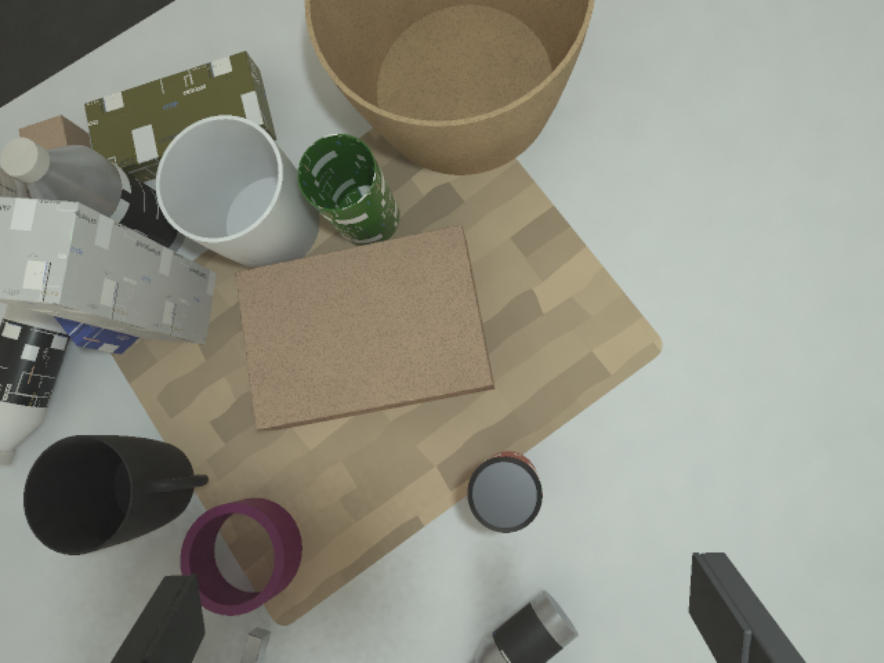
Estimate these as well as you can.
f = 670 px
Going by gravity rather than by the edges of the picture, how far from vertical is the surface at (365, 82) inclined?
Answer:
10°
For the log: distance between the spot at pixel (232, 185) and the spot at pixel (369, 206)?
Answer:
18 cm
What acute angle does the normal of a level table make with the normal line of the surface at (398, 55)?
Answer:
0°
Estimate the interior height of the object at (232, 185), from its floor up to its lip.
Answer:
12 cm
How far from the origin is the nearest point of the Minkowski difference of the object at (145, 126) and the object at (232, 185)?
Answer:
3 cm
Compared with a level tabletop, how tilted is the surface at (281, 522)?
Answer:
89°
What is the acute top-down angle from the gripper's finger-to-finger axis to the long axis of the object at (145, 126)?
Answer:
13°
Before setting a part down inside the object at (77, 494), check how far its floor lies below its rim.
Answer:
11 cm
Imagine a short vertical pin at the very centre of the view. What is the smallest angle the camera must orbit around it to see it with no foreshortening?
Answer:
79°
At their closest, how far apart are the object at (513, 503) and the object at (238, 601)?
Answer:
17 cm
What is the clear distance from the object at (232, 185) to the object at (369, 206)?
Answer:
1 cm
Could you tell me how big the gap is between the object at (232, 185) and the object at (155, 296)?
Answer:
2 cm
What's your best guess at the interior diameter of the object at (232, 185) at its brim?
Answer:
10 cm
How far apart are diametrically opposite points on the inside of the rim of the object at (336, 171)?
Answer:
6 cm
